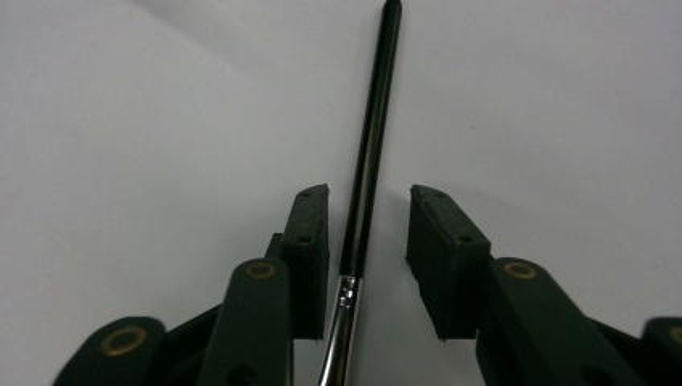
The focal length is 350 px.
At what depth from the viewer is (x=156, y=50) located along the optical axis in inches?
4.95

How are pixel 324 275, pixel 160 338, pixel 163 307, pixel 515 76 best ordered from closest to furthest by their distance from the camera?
pixel 160 338, pixel 324 275, pixel 163 307, pixel 515 76

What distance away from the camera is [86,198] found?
0.371 ft

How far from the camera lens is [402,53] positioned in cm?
12.8

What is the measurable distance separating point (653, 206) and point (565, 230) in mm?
33

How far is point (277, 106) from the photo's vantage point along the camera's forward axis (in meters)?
0.122

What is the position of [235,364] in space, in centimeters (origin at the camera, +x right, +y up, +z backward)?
(-1.4, -2.3, -4.6)

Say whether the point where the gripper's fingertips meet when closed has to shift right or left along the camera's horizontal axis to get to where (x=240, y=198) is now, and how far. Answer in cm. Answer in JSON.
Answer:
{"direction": "left", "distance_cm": 4.1}

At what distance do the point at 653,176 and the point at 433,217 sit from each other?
0.096 metres

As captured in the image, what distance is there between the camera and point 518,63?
0.421 feet

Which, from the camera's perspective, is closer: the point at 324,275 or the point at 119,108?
the point at 324,275

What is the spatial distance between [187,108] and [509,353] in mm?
117

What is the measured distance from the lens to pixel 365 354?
0.105m

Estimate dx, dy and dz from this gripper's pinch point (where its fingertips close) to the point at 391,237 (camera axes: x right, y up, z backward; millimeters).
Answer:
(8, -8, -1)

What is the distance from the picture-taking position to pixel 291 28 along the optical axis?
12.9 centimetres

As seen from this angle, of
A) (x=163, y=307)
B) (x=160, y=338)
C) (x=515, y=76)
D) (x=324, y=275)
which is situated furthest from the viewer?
(x=515, y=76)

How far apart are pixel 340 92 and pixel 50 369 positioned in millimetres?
124

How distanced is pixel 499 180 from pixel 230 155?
0.091m

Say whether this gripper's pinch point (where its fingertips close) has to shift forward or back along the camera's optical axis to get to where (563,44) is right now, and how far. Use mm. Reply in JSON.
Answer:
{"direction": "forward", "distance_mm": 18}

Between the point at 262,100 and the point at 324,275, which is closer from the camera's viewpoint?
the point at 324,275

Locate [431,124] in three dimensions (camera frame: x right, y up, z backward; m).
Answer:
(0.032, 0.024, -0.122)

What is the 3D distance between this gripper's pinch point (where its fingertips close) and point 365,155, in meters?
0.019

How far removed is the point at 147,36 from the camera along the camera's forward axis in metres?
0.127

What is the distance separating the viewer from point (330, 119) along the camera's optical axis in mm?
121

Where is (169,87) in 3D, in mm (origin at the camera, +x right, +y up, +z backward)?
(-60, 37, -123)

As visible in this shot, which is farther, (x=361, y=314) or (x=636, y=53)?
(x=636, y=53)

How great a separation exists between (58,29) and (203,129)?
0.223 feet
